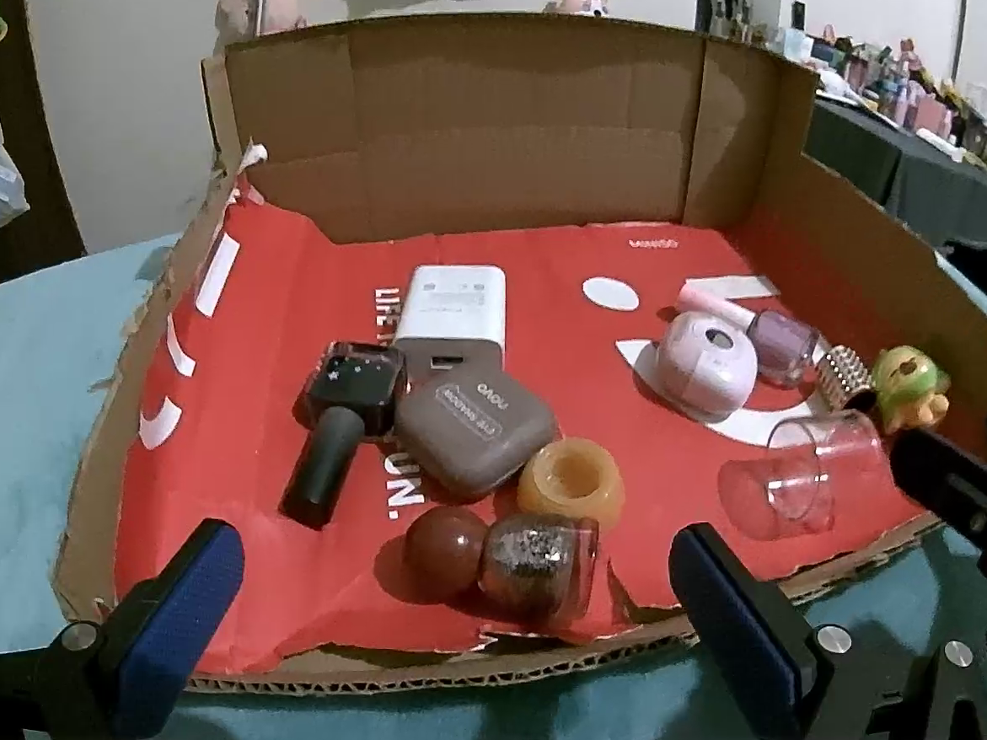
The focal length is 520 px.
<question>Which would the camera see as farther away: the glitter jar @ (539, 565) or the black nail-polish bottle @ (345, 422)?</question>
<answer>the black nail-polish bottle</answer>
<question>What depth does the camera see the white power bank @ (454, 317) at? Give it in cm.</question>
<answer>approx. 21.1 centimetres</answer>
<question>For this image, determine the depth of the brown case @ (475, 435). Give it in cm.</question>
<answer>approx. 17.3 centimetres</answer>
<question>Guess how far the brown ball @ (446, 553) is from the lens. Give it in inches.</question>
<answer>approx. 5.4 inches</answer>
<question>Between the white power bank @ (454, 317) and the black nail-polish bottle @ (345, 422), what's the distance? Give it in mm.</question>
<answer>approx. 64 millimetres</answer>
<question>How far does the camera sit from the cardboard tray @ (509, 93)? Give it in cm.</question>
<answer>approx. 26.1 centimetres</answer>
